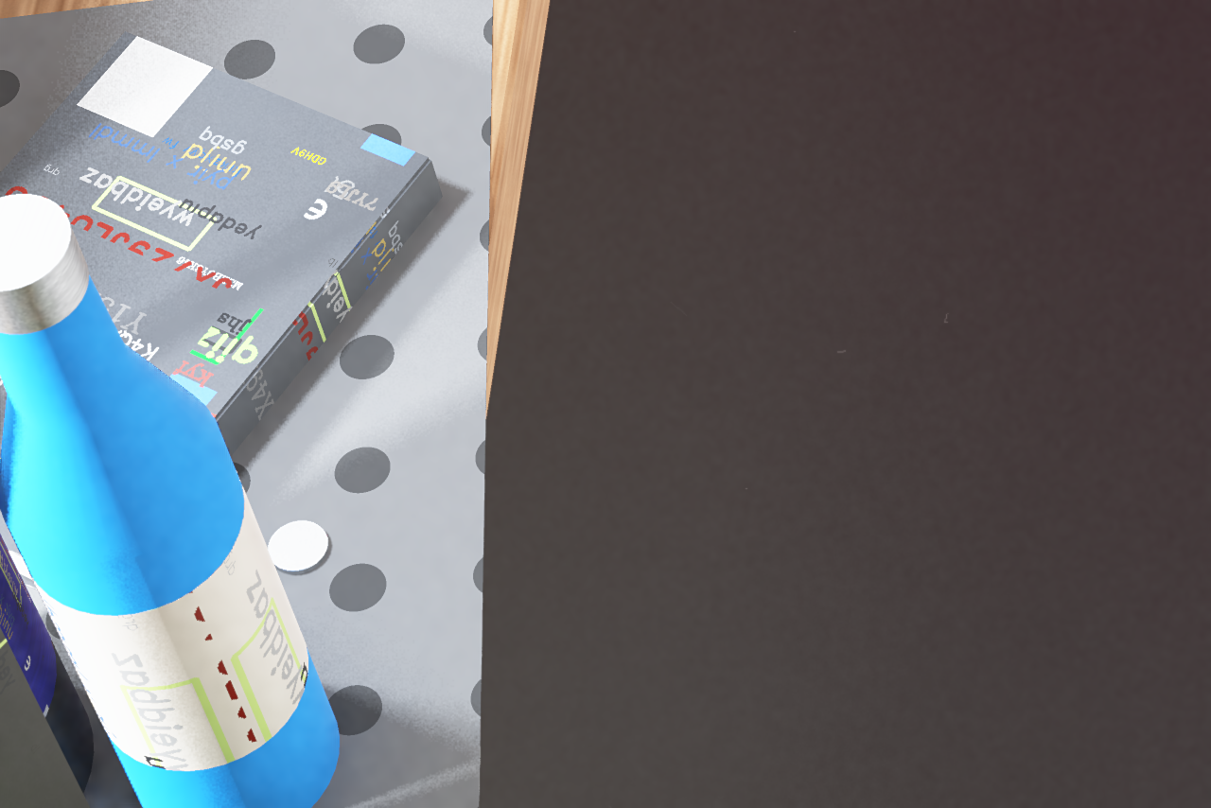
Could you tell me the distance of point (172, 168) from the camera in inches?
52.02

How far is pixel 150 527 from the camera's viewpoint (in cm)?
107.7

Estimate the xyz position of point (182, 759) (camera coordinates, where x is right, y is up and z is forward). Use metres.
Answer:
(-0.114, -0.096, 1.152)

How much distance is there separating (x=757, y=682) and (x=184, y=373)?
1052mm

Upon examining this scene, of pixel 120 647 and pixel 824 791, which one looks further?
pixel 824 791

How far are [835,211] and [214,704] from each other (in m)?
1.378

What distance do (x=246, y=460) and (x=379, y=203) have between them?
0.091 m

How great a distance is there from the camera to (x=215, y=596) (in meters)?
1.107

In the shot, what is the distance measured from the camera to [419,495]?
4.106ft

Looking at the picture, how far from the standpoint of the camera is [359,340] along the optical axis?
4.236ft

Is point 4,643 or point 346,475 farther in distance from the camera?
point 346,475

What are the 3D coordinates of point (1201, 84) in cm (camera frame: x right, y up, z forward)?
(34.8, 18.7, 249.0)

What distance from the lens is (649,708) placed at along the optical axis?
229.1 cm

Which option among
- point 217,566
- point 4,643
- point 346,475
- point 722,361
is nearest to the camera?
point 4,643

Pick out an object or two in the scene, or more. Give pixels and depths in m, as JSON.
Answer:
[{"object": "coin", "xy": [298, 547], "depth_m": 1.245}]

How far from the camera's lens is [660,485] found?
7.809 ft

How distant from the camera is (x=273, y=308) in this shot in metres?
1.280

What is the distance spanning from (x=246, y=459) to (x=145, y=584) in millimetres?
184
